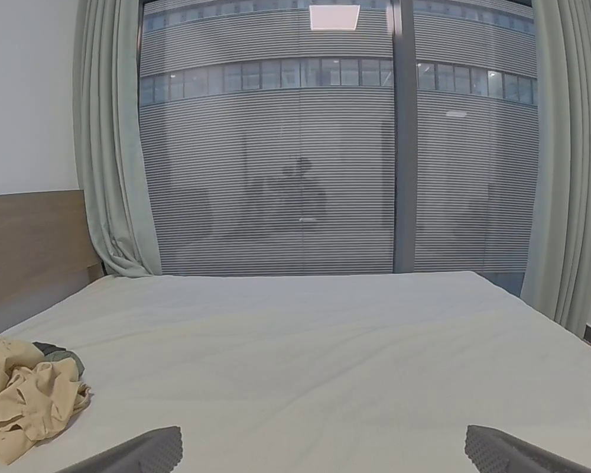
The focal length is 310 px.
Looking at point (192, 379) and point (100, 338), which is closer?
point (192, 379)

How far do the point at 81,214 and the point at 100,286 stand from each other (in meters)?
0.380

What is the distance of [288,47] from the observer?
148.1cm

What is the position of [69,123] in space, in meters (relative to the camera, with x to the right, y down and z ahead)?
(-1.161, -0.605, 1.371)

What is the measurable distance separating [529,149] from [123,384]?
1937 mm

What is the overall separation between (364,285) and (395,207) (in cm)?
51.7

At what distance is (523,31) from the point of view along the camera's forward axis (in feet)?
4.131

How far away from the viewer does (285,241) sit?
1.622 m

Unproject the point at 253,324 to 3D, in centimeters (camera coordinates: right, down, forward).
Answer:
(-13.0, 26.2, 89.7)

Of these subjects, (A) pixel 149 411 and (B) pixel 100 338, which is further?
(B) pixel 100 338

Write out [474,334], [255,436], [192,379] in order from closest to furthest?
[255,436], [192,379], [474,334]

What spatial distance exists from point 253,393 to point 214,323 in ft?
1.274

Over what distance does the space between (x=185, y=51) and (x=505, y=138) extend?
1720mm

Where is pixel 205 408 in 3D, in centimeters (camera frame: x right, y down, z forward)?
(-17.7, 32.1, 52.0)

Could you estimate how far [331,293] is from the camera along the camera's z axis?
1.151 meters

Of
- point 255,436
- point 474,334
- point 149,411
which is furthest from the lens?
point 474,334

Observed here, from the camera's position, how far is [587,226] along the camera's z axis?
1.169 meters

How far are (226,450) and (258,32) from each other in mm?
1758

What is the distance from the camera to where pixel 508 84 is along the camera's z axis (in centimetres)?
131.0

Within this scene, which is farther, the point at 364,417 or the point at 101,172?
the point at 101,172

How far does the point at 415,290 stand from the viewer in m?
1.149

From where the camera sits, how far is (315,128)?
153.2 cm

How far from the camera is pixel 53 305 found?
1.141 m
